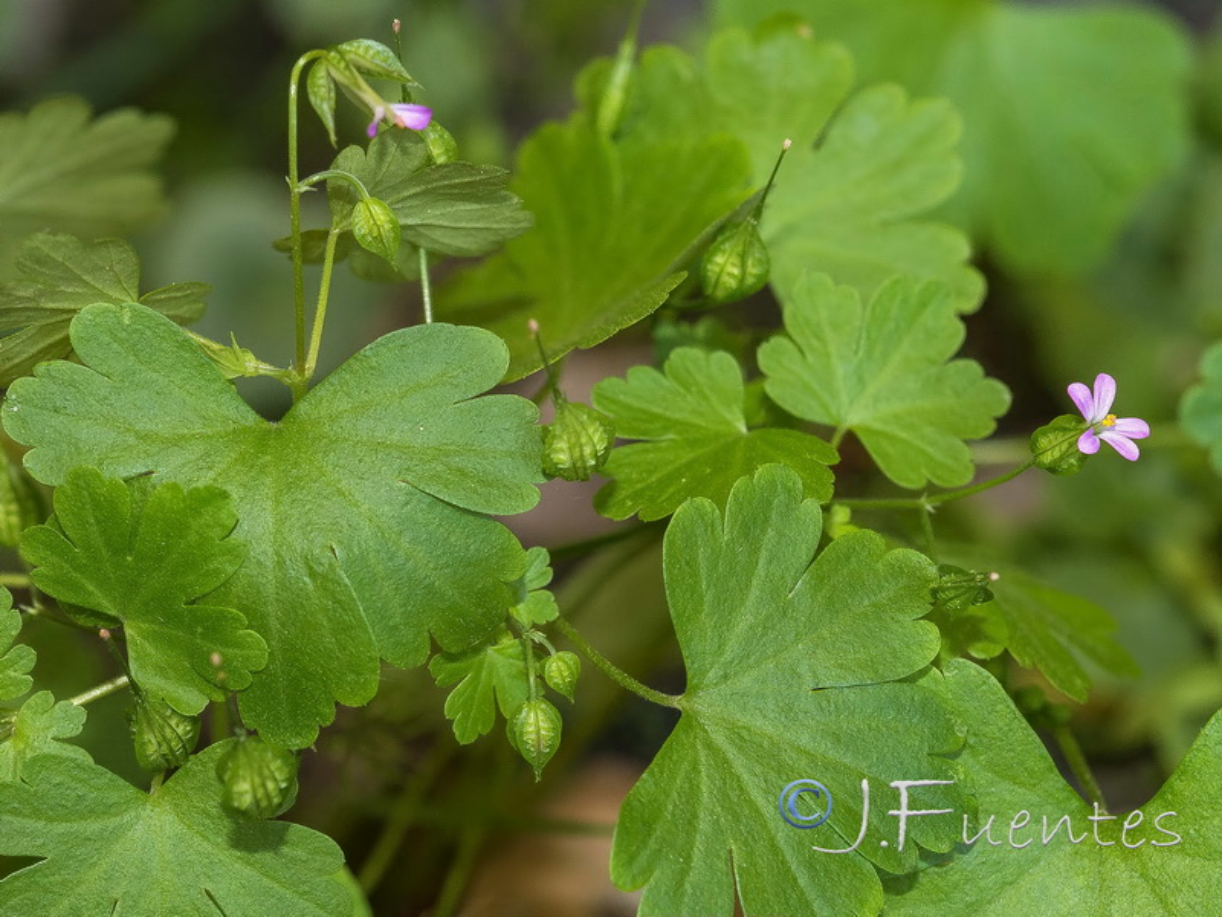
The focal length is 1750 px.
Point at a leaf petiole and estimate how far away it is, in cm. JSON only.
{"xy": [616, 670], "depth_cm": 14.7}
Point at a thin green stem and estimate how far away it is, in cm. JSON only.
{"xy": [298, 207], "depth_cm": 14.8}
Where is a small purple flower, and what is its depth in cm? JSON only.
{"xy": [1106, 419], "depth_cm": 14.8}
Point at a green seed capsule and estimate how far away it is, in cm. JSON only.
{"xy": [258, 778], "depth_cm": 13.7}
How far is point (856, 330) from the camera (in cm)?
16.7
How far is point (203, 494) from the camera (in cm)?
14.1
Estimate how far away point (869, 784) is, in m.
0.144
